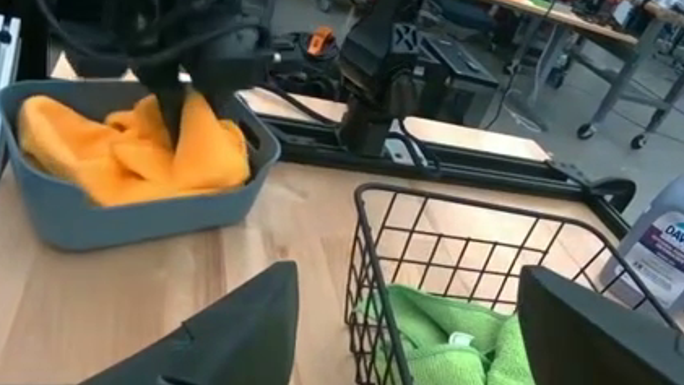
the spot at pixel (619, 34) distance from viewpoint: 311.7cm.
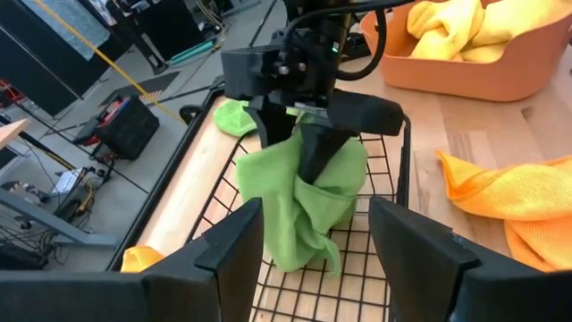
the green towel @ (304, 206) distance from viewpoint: 28.7cm.
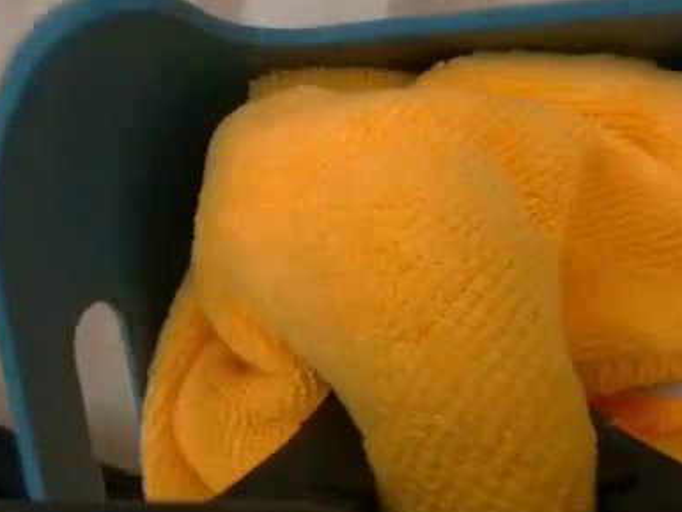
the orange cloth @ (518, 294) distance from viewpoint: 7.4cm.
